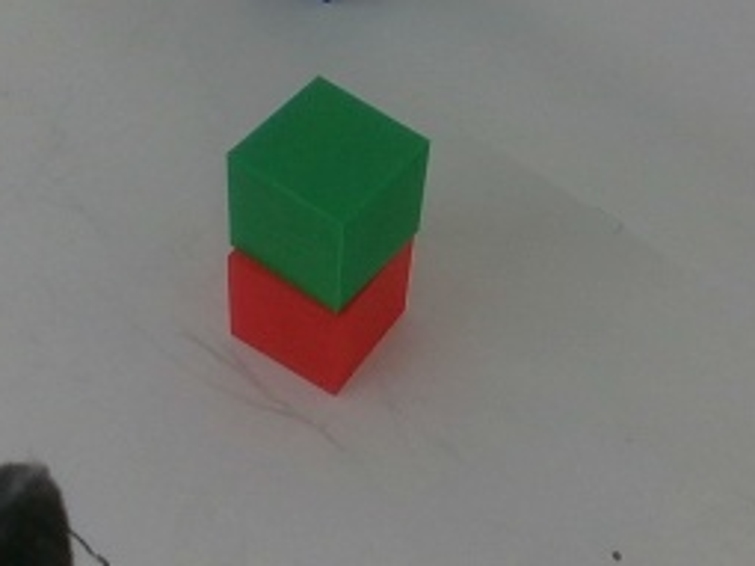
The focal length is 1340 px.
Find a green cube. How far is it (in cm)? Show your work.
Location: (330, 164)
Opposite edges: (273, 268), (376, 109)
Span in the image = sqrt((376 - 273)^2 + (268 - 109)^2) = 189 px
True span ≈ 6.7 cm
Distance from the camera = focal length * true span / span in the image = 1340 * 6.7 / 189 = 47.5 cm
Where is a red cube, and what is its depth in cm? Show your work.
Location: (309, 336)
Opposite edges: (233, 325), (396, 317)
Span in the image = sqrt((396 - 233)^2 + (325 - 317)^2) = 163 px
True span ≈ 6.4 cm
Distance from the camera = focal length * true span / span in the image = 1340 * 6.4 / 163 = 52.6 cm
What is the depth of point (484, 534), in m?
0.494
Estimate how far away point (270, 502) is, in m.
0.494
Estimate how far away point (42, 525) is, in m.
0.105
